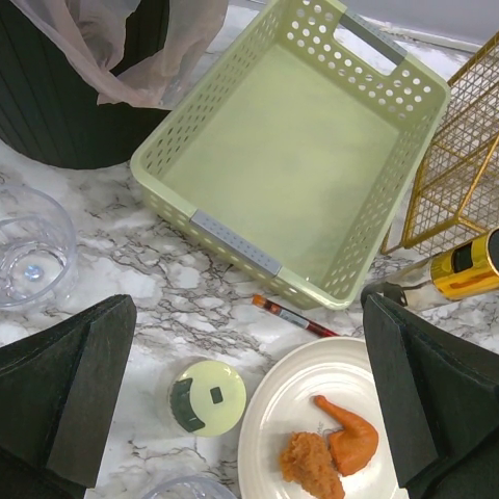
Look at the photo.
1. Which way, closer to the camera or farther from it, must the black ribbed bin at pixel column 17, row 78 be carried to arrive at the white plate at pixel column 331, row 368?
farther
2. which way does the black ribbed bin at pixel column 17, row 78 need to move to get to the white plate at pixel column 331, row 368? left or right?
right
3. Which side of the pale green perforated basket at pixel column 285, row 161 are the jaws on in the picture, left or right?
left
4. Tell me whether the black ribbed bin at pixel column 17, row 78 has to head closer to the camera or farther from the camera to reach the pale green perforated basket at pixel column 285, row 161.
farther
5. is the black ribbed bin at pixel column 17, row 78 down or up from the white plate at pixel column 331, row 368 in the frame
up
